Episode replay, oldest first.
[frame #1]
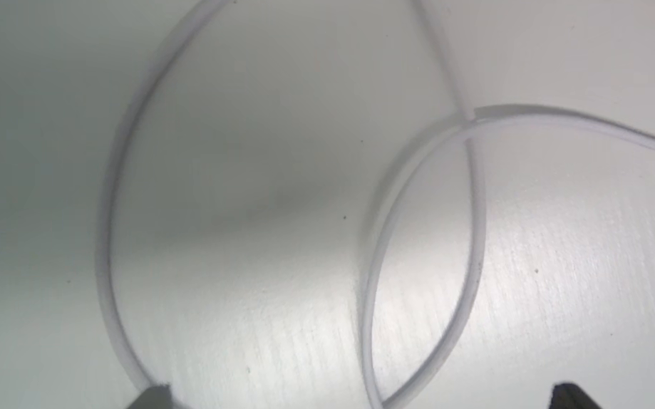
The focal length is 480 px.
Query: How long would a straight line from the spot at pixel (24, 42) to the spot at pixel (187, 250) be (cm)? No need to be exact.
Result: 8 cm.
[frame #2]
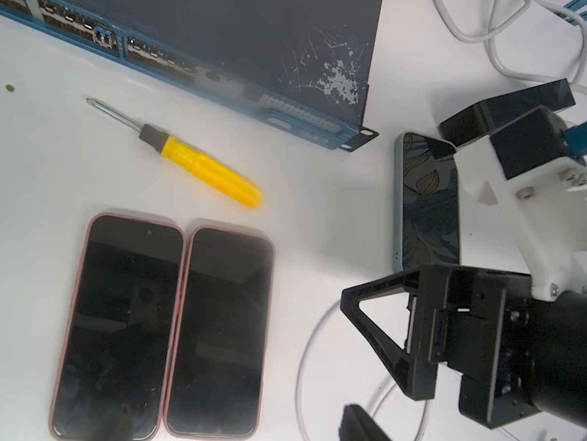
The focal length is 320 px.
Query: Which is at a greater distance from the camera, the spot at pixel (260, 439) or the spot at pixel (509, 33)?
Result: The spot at pixel (509, 33).
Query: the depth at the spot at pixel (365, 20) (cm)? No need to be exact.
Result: 32 cm.
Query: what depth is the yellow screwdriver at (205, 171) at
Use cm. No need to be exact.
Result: 26 cm.
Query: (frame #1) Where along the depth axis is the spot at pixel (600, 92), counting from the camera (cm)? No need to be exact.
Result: 17 cm.
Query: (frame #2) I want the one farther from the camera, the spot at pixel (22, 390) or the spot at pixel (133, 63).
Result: The spot at pixel (133, 63).
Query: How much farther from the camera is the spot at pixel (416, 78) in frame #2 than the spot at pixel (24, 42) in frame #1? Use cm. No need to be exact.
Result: 25 cm.
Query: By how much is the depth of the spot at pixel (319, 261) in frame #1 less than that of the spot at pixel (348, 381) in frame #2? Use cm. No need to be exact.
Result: 12 cm.
